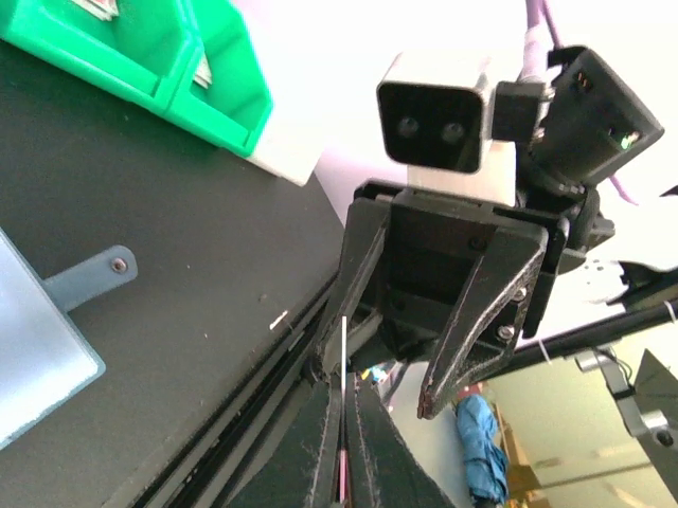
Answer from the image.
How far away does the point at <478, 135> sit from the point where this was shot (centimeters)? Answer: About 15.6 centimeters.
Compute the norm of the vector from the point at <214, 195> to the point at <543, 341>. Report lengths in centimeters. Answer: Roughly 51.5 centimeters.
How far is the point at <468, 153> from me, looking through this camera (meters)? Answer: It's roughly 0.165 meters from the lens.
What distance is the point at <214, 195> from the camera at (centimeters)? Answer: Estimated at 42.2 centimeters.
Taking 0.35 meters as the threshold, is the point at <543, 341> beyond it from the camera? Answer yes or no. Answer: yes
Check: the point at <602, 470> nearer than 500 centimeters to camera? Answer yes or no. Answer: yes
